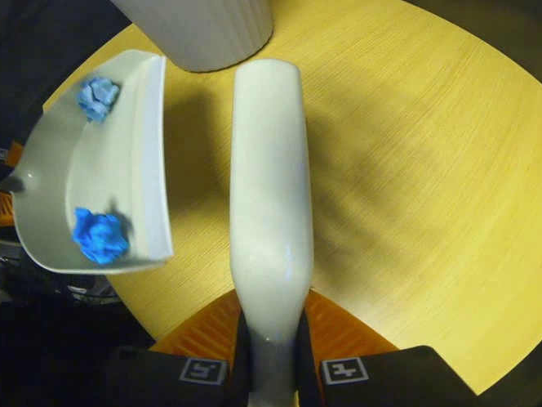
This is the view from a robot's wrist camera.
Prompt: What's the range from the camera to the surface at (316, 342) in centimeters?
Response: 9.1 cm.

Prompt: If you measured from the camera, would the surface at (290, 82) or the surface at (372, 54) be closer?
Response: The surface at (290, 82).

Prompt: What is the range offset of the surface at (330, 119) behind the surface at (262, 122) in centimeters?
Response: 14.0 cm.

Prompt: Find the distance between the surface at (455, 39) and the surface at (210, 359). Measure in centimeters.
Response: 44.2 cm.

